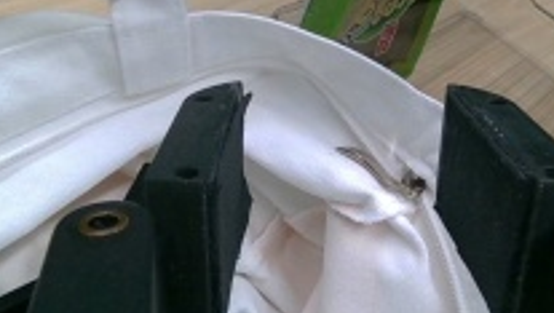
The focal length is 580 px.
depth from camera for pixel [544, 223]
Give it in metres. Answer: In camera coordinates, pixel [544, 223] has a depth of 0.080 m.
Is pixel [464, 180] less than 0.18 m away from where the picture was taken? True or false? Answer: true
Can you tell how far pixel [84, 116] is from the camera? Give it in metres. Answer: The camera is separated from pixel [84, 116] by 0.191 m.
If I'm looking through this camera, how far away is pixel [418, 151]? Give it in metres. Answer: From the viewpoint of this photo, pixel [418, 151] is 0.201 m away.
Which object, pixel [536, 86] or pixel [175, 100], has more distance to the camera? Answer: Between pixel [536, 86] and pixel [175, 100], the more distant from the lens is pixel [536, 86].
